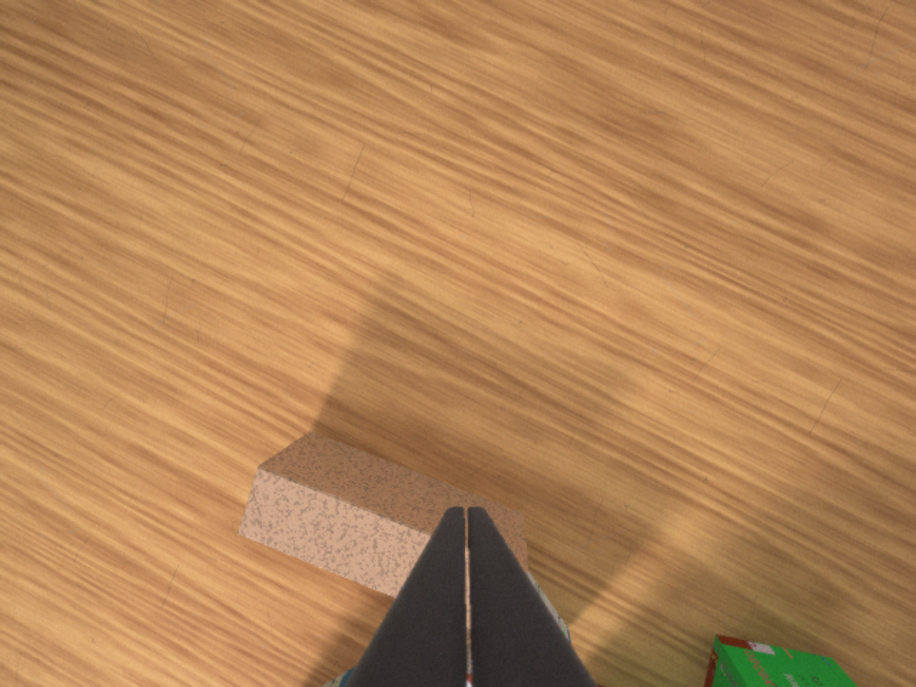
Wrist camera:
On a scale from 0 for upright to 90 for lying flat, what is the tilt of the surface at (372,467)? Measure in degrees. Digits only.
0
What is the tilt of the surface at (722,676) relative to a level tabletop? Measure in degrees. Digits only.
90
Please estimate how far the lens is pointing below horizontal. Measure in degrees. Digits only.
82
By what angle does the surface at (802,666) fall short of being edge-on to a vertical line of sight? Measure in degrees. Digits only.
0
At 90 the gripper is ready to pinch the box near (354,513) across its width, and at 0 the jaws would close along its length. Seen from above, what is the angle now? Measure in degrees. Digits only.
20
